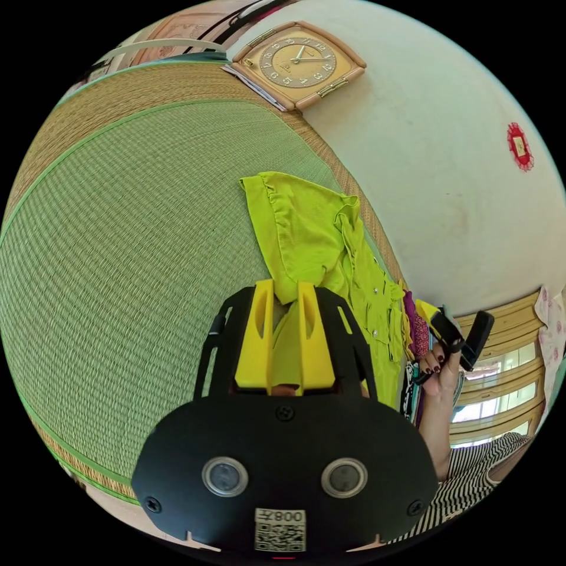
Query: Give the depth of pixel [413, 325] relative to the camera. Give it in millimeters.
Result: Approximately 700 millimeters.
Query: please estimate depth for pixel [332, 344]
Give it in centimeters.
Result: Roughly 8 centimeters.
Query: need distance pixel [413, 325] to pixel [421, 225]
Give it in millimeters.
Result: About 533 millimeters, straight-line.
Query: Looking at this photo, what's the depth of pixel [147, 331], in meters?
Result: Roughly 0.11 meters from the viewpoint.
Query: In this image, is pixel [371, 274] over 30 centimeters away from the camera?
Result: Yes.
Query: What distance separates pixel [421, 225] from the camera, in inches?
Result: Pixel [421, 225] sits about 26 inches away.
